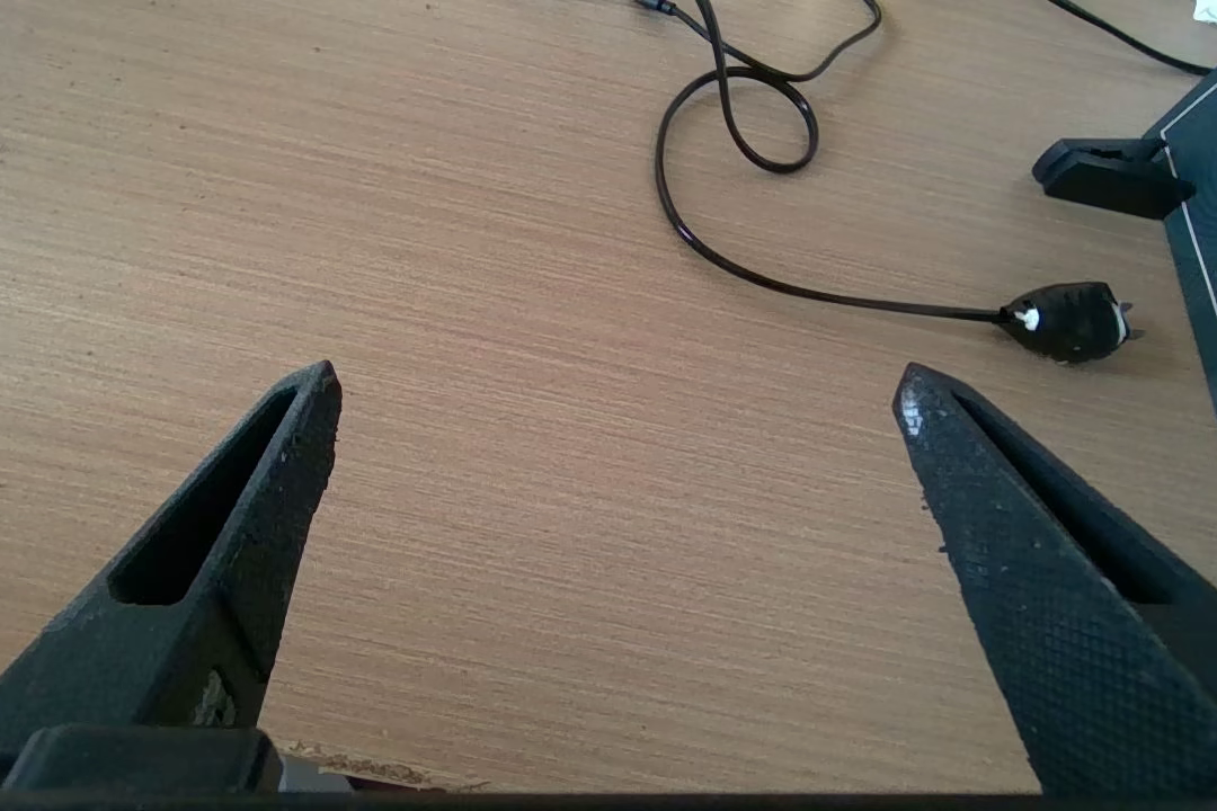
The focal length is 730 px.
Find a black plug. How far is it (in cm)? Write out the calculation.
Pixel: (1067, 324)
Opposite edges: (1060, 284), (1075, 362)
Span in pixels = √((1075 − 1060)² + (362 − 284)²) = 79 px
Real span ≈ 3.0 cm
Depth = focal length × real span / span in pixels = 730 × 3.0 / 79 = 27.7 cm
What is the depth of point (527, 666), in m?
0.215
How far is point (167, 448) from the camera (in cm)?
23.2
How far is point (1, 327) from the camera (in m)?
0.245
